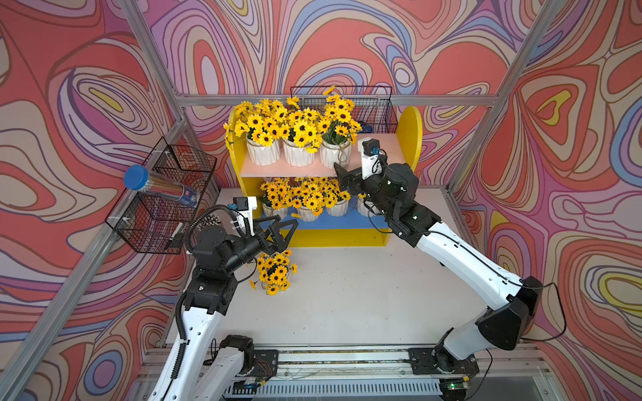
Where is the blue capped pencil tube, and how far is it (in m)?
(159, 186), 0.674 m
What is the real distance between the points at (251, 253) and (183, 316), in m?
0.17
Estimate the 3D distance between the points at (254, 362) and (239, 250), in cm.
41.5
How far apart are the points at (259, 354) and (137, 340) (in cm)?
36.4
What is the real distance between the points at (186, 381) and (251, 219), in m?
0.31
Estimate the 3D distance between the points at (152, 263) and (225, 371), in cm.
45.8
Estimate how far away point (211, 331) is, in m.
0.46
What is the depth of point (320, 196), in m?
0.81
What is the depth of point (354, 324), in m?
0.82
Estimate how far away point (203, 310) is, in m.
0.46
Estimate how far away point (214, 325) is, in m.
0.46
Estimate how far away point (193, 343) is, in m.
0.43
